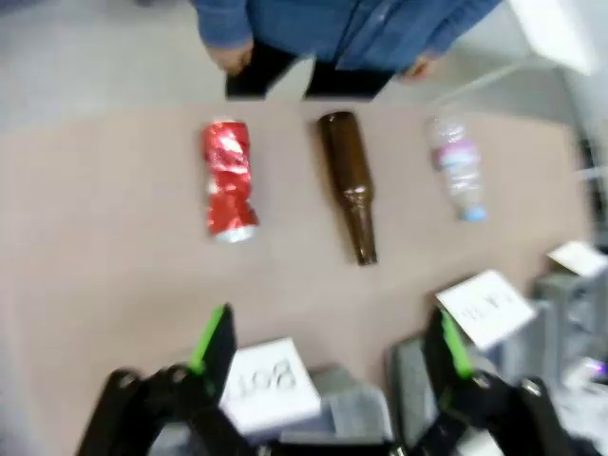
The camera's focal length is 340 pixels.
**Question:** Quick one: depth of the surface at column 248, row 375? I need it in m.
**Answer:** 0.347 m

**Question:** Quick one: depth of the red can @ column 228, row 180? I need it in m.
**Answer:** 0.358 m

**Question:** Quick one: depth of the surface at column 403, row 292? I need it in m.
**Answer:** 0.475 m

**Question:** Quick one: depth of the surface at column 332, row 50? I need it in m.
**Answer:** 0.504 m

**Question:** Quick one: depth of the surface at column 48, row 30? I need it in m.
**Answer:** 1.074 m

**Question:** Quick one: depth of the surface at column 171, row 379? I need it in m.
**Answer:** 0.093 m

